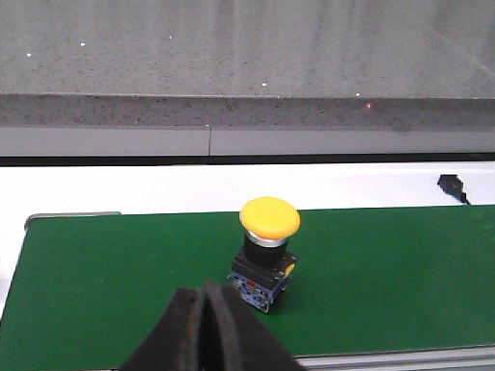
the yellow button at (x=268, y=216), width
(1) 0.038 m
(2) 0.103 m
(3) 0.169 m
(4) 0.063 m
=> (1) 0.038 m
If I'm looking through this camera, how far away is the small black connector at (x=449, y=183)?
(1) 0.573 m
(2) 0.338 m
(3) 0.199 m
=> (1) 0.573 m
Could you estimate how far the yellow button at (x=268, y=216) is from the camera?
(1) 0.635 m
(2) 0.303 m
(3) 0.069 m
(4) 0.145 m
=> (2) 0.303 m
